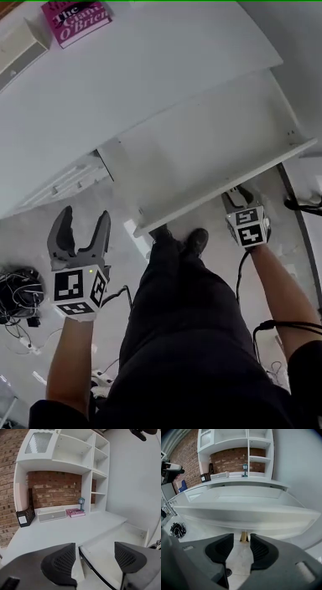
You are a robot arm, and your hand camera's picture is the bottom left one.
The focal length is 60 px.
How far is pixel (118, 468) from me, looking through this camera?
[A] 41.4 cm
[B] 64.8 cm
[B] 64.8 cm
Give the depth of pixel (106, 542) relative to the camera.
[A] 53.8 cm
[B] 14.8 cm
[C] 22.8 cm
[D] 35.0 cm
[D] 35.0 cm
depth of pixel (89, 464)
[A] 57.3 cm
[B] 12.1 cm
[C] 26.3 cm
[A] 57.3 cm
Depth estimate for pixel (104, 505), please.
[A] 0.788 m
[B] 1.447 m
[A] 0.788 m
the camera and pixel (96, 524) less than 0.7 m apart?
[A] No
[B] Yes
[B] Yes
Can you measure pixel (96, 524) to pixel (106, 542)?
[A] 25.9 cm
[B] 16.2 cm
[B] 16.2 cm
